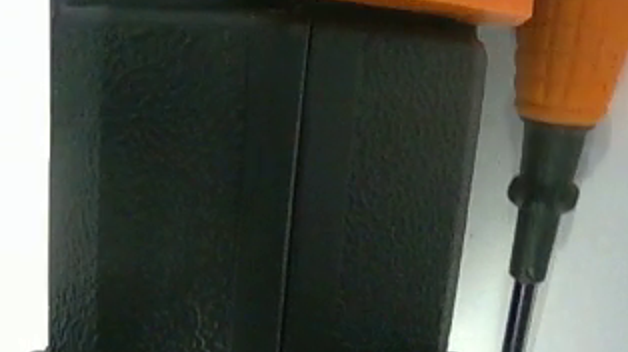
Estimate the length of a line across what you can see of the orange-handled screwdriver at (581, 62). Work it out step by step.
Real size ≈ 2.4 cm
Edge pixels: (517, 51), (622, 69)
Size in pixels = √((622 − 517)² + (69 − 51)²) = 107 px
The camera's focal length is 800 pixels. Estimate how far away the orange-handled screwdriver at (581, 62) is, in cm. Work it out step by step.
Distance from the camera = focal length × real size ÷ size in pixels = 800 × 2.4 ÷ 107 = 17.9 cm
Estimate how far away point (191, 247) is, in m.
0.12
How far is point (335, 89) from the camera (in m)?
0.11
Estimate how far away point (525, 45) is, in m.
0.19
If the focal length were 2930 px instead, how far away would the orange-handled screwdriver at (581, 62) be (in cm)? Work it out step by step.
Distance from the camera = focal length × real size ÷ size in pixels = 2930 × 2.4 ÷ 107 = 65.7 cm
